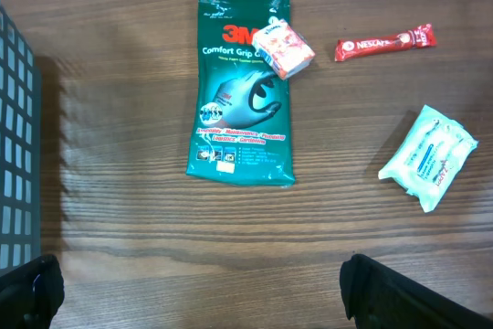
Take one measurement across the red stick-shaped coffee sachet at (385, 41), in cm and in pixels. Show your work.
Physical size ≈ 14.9 cm
Edges: (335, 50), (433, 34)
Size in pixels = √((433 - 335)² + (50 - 34)²) = 99 px
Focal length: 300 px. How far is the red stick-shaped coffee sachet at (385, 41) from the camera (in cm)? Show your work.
Depth = focal length × physical size / size in pixels = 300 × 14.9 / 99 = 45.2 cm
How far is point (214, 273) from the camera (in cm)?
36.6
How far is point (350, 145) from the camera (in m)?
0.404
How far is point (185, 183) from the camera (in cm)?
39.4
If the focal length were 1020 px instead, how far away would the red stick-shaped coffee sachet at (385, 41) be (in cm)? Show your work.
Depth = focal length × physical size / size in pixels = 1020 × 14.9 / 99 = 153.5 cm
